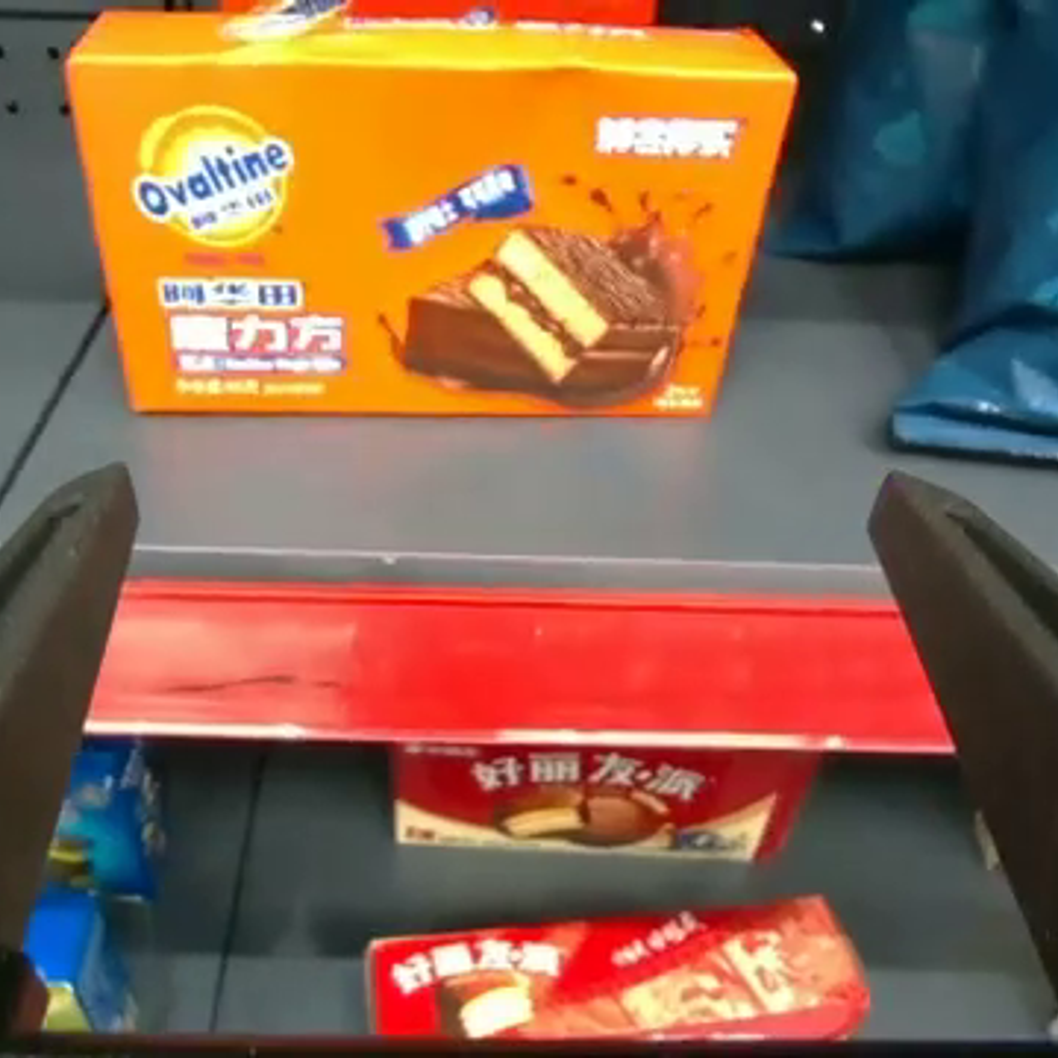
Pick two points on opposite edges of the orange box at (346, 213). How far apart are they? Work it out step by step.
Actual size ≈ 18.0 cm
Endpoints: (93, 210), (760, 220)
Size in pixels = √((760 − 93)² + (220 − 210)²) = 667 px
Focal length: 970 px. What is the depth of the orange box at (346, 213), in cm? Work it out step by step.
Depth = focal length × actual size / size in pixels = 970 × 18.0 / 667 = 26.2 cm
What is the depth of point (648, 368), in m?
0.299
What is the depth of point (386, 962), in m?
0.466
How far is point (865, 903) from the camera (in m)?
0.605
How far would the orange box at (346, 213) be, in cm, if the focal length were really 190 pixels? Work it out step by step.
Depth = focal length × actual size / size in pixels = 190 × 18.0 / 667 = 5.1 cm
